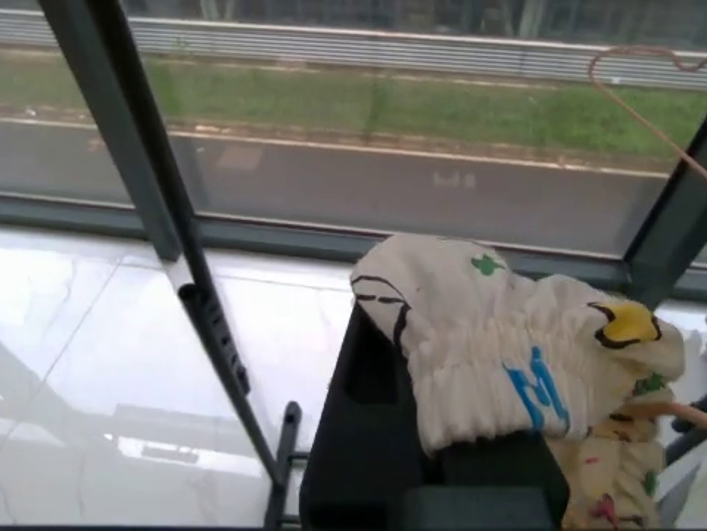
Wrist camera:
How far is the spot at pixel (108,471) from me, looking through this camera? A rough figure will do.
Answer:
1.18 meters
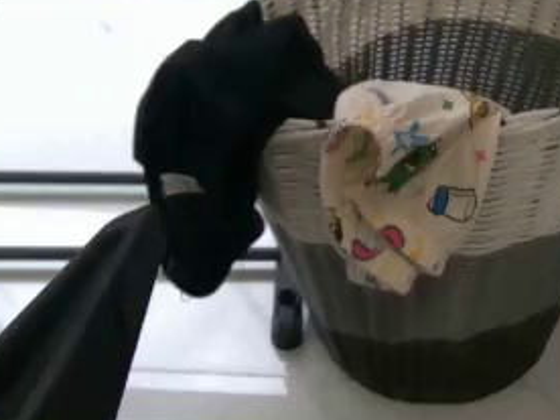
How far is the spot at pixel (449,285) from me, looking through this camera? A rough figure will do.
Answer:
0.56 meters
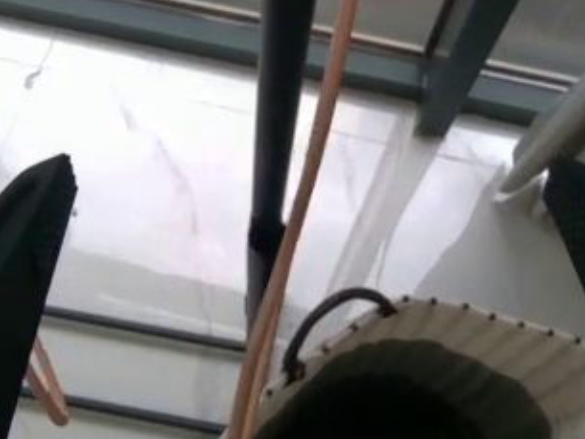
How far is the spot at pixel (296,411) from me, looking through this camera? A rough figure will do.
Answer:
0.95 meters
